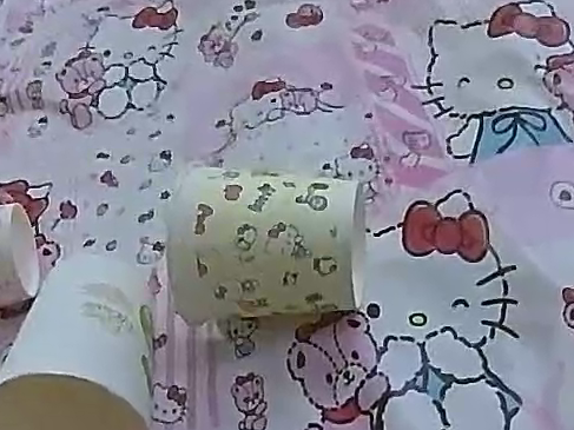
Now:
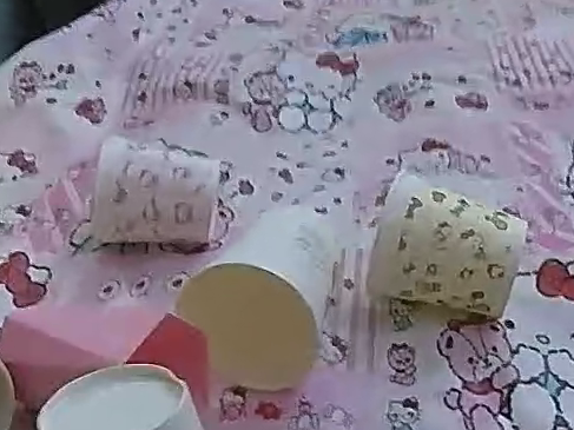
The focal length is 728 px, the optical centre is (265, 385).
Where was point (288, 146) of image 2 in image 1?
[110, 140]
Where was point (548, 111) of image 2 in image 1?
[394, 2]
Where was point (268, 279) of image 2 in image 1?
[53, 382]
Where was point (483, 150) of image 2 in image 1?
[323, 75]
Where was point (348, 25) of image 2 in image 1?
out of view
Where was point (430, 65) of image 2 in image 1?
out of view
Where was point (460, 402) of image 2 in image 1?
out of view
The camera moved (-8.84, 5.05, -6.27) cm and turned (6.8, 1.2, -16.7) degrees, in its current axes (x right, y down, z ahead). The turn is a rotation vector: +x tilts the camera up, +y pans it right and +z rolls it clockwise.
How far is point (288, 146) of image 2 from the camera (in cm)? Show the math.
Match in image 1: (110, 140)
Lens distortion: too large to triangulate
Estimated depth ≈ 54.1 cm
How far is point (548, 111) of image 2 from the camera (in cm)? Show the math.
Match in image 1: (394, 2)
Lens distortion: too large to triangulate
Estimated depth ≈ 51.9 cm
